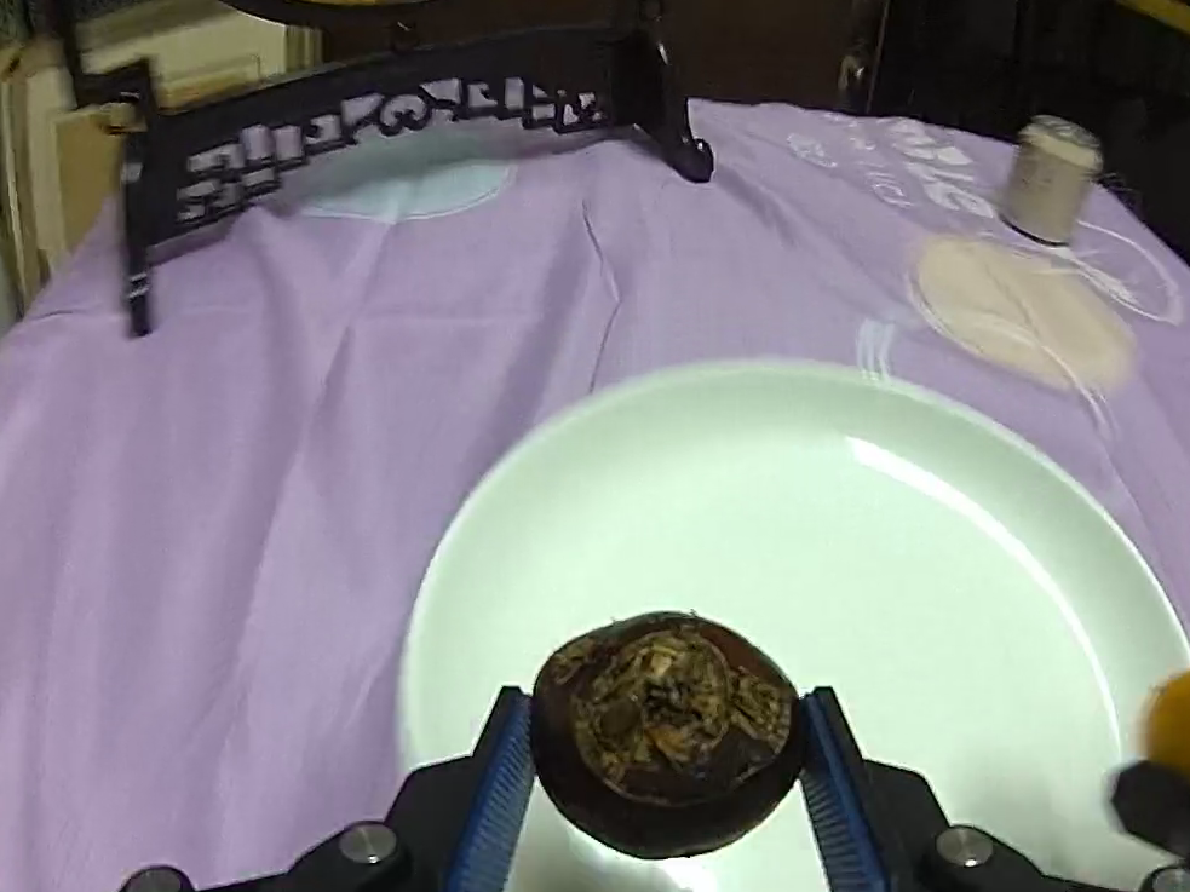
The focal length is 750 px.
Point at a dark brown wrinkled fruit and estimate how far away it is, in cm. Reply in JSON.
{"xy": [666, 731], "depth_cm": 10.1}
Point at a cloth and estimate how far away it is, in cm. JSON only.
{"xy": [128, 639], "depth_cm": 21.0}
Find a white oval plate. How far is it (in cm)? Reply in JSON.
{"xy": [902, 551], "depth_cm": 26.4}
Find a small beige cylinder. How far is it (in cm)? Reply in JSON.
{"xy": [1057, 163], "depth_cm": 44.3}
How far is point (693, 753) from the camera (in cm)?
10.0
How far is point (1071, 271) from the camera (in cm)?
45.7
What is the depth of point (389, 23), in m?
0.34
